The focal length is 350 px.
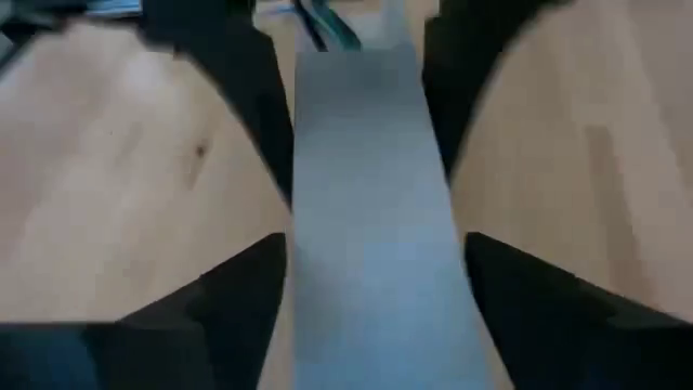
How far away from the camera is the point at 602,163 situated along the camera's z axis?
0.193m

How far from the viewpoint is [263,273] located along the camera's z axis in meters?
0.086

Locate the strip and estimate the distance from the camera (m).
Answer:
[363, 218], 0.111 m

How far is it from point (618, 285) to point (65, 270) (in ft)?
0.909

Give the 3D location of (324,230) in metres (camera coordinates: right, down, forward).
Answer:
(-0.007, 0.011, 0.110)

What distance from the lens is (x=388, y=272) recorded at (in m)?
0.102

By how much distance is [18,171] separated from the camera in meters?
0.221

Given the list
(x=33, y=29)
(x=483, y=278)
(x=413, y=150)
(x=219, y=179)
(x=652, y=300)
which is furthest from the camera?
(x=33, y=29)

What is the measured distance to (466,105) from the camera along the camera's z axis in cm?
12.5

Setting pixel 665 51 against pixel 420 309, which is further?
pixel 665 51

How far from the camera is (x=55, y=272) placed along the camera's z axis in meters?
0.186

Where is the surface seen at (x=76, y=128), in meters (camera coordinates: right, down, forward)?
(-0.183, -0.046, 0.235)

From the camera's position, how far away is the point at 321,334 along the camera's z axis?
9.4 cm

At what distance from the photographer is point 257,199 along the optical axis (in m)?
0.198

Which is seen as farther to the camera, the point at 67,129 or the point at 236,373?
the point at 67,129

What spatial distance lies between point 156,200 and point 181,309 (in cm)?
16.2

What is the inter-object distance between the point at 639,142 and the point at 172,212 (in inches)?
10.50

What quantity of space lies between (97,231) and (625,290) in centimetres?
27.1
